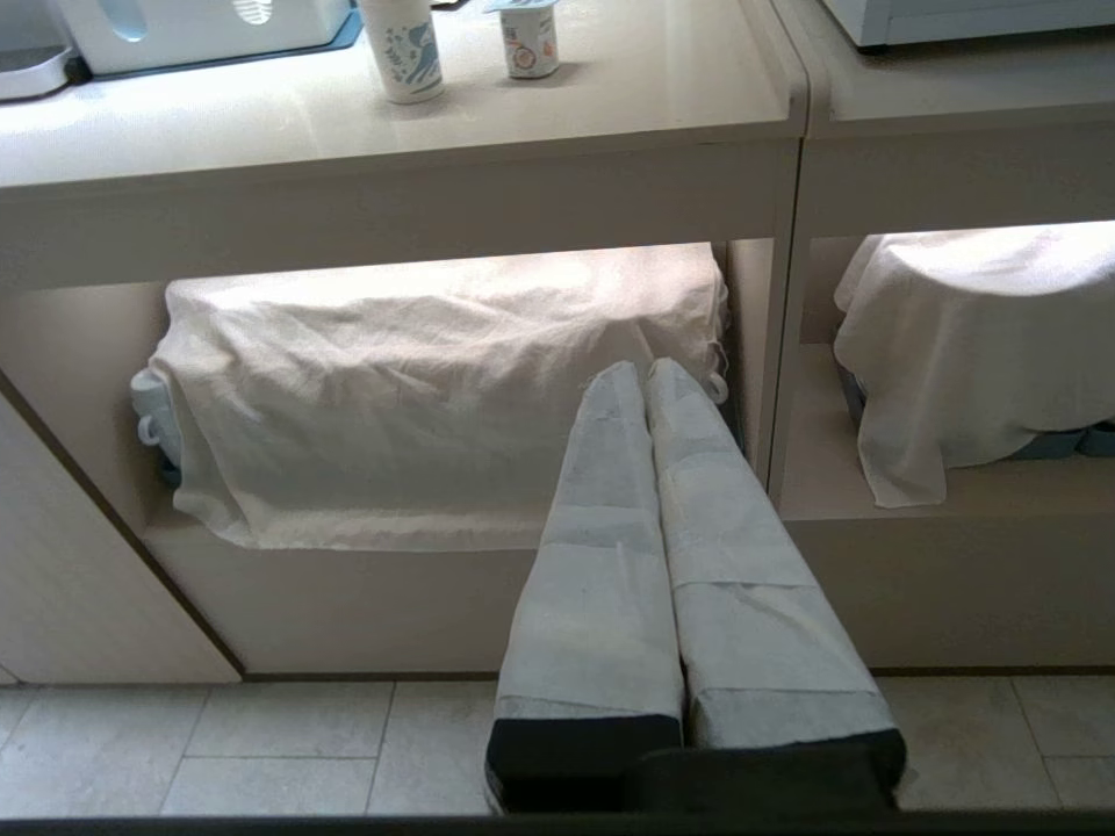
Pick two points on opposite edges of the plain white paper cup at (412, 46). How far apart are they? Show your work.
Real size ≈ 5.5 cm
Endpoints: (373, 54), (435, 42)
Size in the image = sqrt((435 - 373)^2 + (54 - 42)^2) = 63 px
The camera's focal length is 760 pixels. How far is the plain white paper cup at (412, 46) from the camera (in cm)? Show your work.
Distance = focal length * real size / size in the image = 760 * 5.5 / 63 = 66.3 cm
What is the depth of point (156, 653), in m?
1.190
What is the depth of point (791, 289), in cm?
69.1
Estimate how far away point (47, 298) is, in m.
0.853
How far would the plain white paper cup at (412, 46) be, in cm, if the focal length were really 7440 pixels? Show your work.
Distance = focal length * real size / size in the image = 7440 * 5.5 / 63 = 649.5 cm
